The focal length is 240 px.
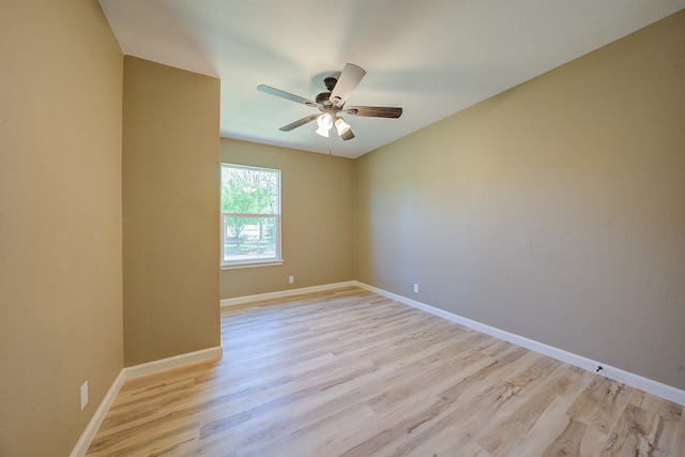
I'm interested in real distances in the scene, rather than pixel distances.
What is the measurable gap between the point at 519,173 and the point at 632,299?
4.22 feet

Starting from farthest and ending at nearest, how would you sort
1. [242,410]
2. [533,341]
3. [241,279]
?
[241,279], [533,341], [242,410]

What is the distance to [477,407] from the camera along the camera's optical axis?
158 cm

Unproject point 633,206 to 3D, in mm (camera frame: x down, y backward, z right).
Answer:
(-165, -1757, 2135)

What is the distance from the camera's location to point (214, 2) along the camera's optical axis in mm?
1470

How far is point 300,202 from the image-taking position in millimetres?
4242

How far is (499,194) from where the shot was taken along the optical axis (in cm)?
255

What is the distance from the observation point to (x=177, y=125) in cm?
202

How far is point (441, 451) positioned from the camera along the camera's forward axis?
1269 millimetres

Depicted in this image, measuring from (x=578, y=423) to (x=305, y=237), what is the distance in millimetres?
3690

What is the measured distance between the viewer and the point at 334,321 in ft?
9.78

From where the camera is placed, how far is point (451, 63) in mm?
2029

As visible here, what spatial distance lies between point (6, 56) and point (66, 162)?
0.47m

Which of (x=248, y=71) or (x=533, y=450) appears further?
(x=248, y=71)

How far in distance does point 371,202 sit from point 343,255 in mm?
1169

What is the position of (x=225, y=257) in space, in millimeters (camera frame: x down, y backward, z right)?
(445, -3684, -1805)

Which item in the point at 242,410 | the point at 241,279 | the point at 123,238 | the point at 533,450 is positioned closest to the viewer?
the point at 533,450

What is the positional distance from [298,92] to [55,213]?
2097 mm

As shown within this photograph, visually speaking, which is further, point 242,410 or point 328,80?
point 328,80

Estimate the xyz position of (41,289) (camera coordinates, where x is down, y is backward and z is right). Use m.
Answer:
(0.25, -0.99, -1.24)

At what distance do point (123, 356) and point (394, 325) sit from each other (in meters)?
2.54

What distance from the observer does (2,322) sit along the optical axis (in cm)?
80

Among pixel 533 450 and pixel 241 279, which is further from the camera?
pixel 241 279
